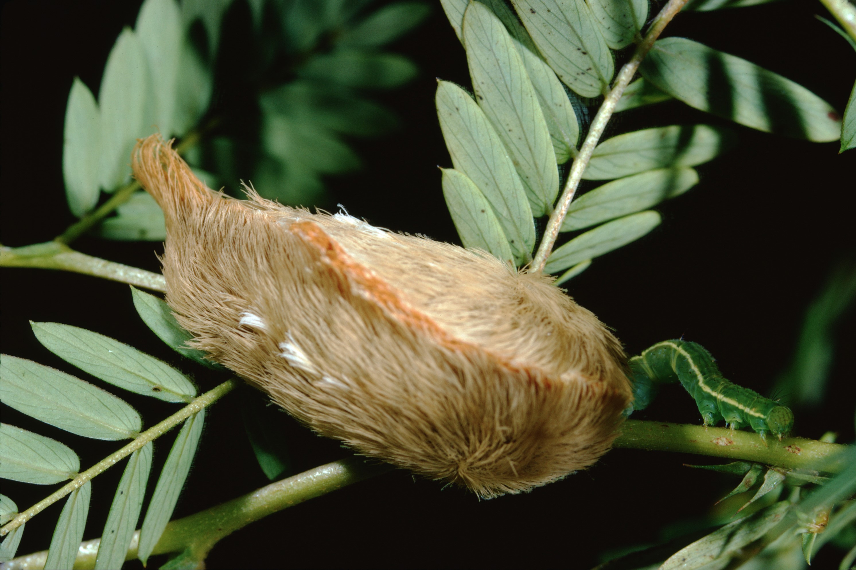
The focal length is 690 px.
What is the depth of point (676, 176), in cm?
4.7
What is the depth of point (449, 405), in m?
0.033
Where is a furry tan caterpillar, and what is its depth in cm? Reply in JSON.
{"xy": [390, 337], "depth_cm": 3.2}
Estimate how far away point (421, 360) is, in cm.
3.2
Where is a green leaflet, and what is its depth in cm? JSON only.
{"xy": [739, 90], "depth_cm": 4.2}
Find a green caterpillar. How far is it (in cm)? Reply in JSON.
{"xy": [705, 388], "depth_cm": 4.6}
